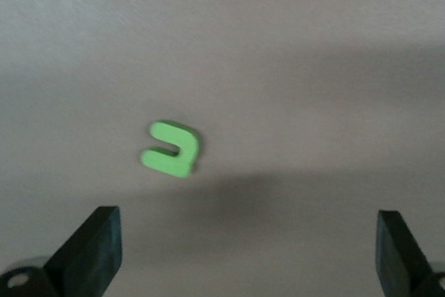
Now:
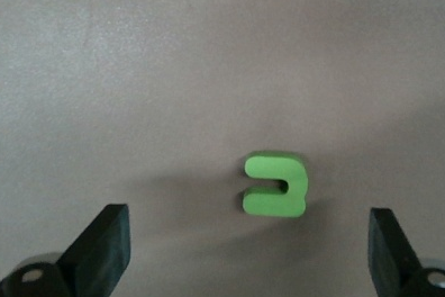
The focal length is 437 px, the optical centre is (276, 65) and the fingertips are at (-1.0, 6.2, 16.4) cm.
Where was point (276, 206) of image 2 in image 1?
[167, 165]
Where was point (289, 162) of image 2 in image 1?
[186, 134]
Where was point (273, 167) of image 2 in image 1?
[173, 134]
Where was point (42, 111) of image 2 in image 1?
[5, 44]
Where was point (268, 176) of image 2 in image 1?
[167, 140]
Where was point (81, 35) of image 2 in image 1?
out of view
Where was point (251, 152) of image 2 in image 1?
[159, 119]
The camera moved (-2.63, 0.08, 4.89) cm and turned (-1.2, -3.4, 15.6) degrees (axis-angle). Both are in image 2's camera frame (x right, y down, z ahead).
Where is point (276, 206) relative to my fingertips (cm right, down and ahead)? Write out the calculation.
In image 1: (167, 165)
Lens distortion: small
Corrected for the turn = (167, 165) rotated by (1.2, 3.4, -15.6) degrees = (223, 176)
Disparity in x = 223 - 276 = -53 px
Pixels from centre = 223 - 276 = -53 px
Depth = (focal length × move right - pixels from centre × move ahead) / disparity = (437 × (-2.63) - (-53) × 4.89) / (-53) = (-1149.31 - (-259.17)) / (-53) = -890.14 / (-53) = 16.8 cm
Right of the camera = (x - centre x) × depth / focal length = (276 - 276) × 16.8 / 437 = 0.0 cm
Down from the camera = (y - centre y) × depth / focal length = (206 - 65) × 16.8 / 437 = 5.4 cm
From the fingertips = (right, down, depth) - fingertips = (0.0, 5.4, 16.8) - (-1.0, 6.2, 16.4) = (1.0, -0.8, 0.4) cm
Between the fingers? yes
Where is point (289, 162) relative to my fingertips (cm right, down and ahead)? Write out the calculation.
In image 1: (186, 134)
Lens distortion: small
Corrected for the turn = (186, 134) rotated by (1.2, 3.4, -15.6) degrees = (233, 142)
Disparity in x = 233 - 289 = -56 px
Pixels from centre = 233 - 276 = -43 px
Depth = (focal length × move right - pixels from centre × move ahead) / disparity = (437 × (-2.63) - (-43) × 4.89) / (-56) = (-1149.31 - (-210.27)) / (-56) = -939.04 / (-56) = 16.8 cm
Right of the camera = (x - centre x) × depth / focal length = (289 - 276) × 16.8 / 437 = 0.5 cm
Down from the camera = (y - centre y) × depth / focal length = (162 - 65) × 16.8 / 437 = 3.7 cm
From the fingertips = (right, down, depth) - fingertips = (0.5, 3.7, 16.8) - (-1.0, 6.2, 16.4) = (1.5, -2.5, 0.4) cm
Between the fingers? no
